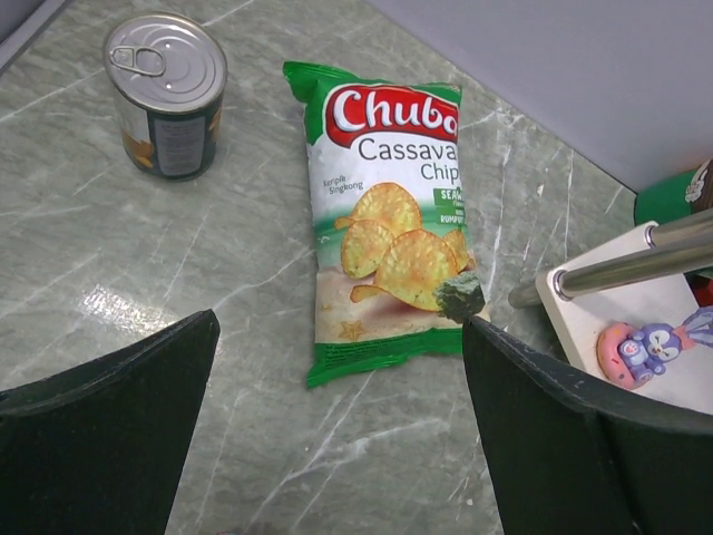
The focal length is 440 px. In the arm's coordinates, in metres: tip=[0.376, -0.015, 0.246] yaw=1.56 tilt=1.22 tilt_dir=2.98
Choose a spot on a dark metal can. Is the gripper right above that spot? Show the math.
Dark metal can: at (167, 67)
Going straight down, the gripper lands at: (235, 370)
Offset right in the picture ≈ -0.078 m
Offset up in the picture ≈ 0.180 m
Picture right, in the arm's axes = (cos(yaw), sin(yaw)) = (cos(1.56), sin(1.56)) = (0.011, 1.000)
Picture up, in the arm's axes = (-sin(yaw), cos(yaw)) = (-1.000, 0.011)
Move = offset right × picture right + offset up × picture up = -0.078 × (0.011, 1.000) + 0.180 × (-1.000, 0.011) = (-0.181, -0.076) m
New position = tip + move = (0.376, -0.015) + (-0.181, -0.076) = (0.195, -0.091) m
Distance to move = √((-0.181)² + (-0.076)²) = 0.196 m
Lined up (within 0.02 m)? 0.196 ≥ 0.02, so no
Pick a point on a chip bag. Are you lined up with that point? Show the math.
Chip bag: at (397, 281)
Going straight down, the gripper lands at: (235, 370)
Offset right in the picture ≈ 0.105 m
Offset up in the picture ≈ 0.067 m
Picture right, in the arm's axes = (cos(yaw), sin(yaw)) = (cos(1.56), sin(1.56)) = (0.011, 1.000)
Picture up, in the arm's axes = (-sin(yaw), cos(yaw)) = (-1.000, 0.011)
Move = offset right × picture right + offset up × picture up = 0.105 × (0.011, 1.000) + 0.067 × (-1.000, 0.011) = (-0.066, 0.106) m
New position = tip + move = (0.376, -0.015) + (-0.066, 0.106) = (0.310, 0.091) m
Distance to move = √((-0.066)² + 0.106²) = 0.125 m
Lined up (within 0.02 m)? 0.125 ≥ 0.02, so no
